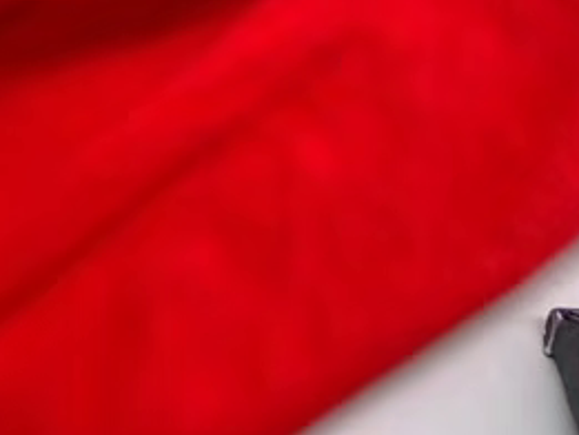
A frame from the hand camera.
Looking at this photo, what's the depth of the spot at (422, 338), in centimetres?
9.9
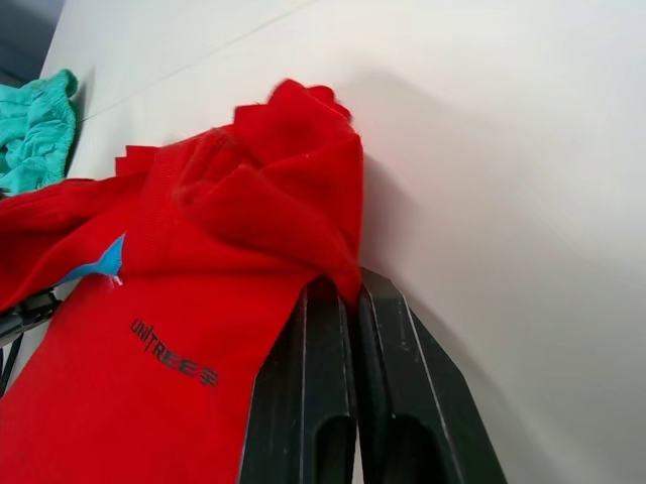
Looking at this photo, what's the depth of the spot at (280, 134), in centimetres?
11.4
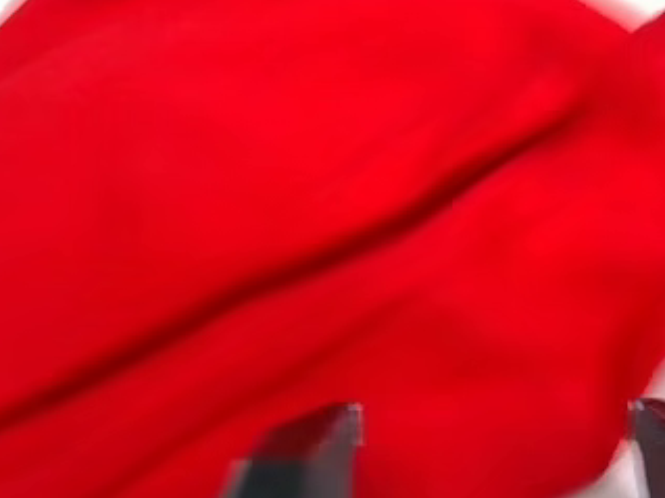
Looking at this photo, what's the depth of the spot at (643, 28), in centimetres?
13.6
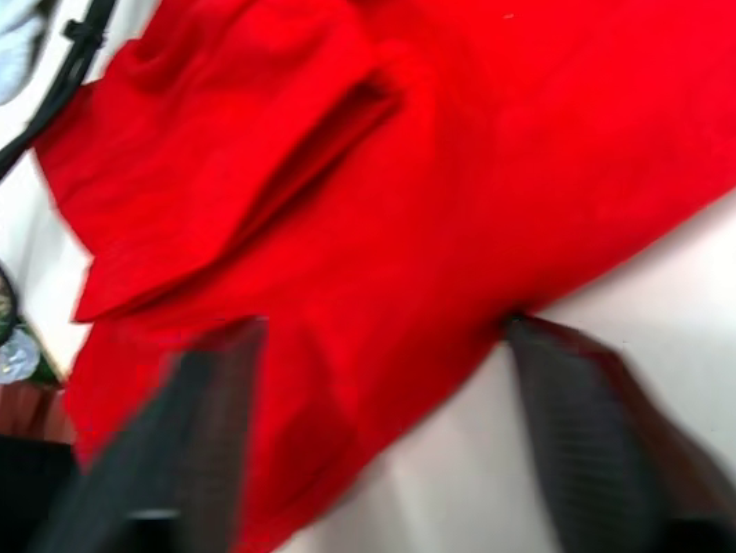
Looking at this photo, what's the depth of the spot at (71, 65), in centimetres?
22.8
